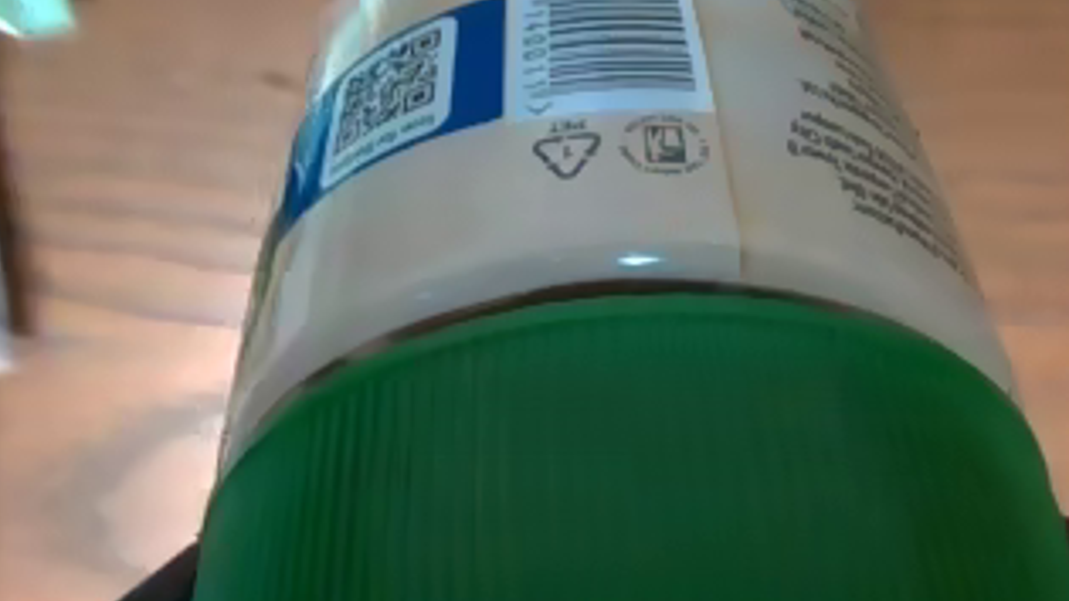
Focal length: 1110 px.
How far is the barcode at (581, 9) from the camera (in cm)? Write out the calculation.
True size: about 1.4 cm
Endpoints: (518, 13), (688, 3)
Apparent size = sqrt((688 - 518)^2 + (13 - 3)^2) = 170 px
Depth = focal length * true size / apparent size = 1110 * 1.4 / 170 = 9.1 cm
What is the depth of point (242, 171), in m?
0.225
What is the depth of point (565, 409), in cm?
6.3
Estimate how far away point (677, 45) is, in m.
0.085
